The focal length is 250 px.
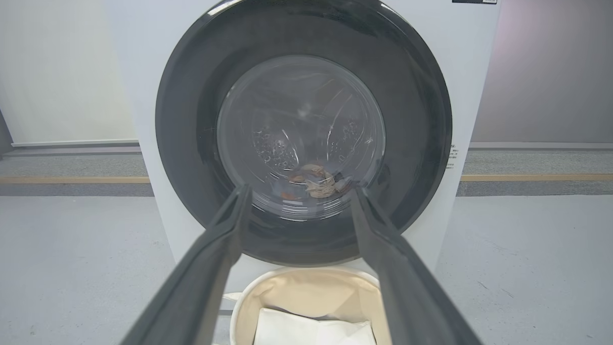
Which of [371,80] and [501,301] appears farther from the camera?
[501,301]

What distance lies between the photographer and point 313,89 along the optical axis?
42.5 cm

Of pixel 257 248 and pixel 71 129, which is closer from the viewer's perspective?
pixel 257 248

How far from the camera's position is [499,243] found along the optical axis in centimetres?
88.5

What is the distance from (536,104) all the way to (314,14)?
1597mm

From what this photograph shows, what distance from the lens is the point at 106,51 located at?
1271 millimetres

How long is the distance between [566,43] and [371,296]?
1.620 meters

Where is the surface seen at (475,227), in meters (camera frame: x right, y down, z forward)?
(0.665, 0.217, 0.968)

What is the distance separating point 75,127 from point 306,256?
5.867 ft

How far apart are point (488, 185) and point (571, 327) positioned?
0.702 metres

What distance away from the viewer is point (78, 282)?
2.654 ft

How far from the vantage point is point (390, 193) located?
449 millimetres

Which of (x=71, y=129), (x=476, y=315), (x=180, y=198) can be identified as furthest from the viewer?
(x=71, y=129)

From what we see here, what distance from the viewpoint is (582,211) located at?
40.43 inches

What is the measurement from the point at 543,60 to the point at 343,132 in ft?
4.780

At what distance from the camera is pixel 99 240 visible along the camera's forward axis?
100.6cm

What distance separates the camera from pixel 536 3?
1.078m

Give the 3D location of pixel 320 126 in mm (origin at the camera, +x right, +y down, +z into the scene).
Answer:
(26, -87, 470)

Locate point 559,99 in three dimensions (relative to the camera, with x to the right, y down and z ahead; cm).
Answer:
(139.2, -40.1, 128.0)

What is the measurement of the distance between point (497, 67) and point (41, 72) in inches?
97.98

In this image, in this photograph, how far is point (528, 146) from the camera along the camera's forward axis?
1363mm

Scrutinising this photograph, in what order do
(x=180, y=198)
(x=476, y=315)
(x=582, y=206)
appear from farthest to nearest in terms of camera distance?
1. (x=582, y=206)
2. (x=476, y=315)
3. (x=180, y=198)
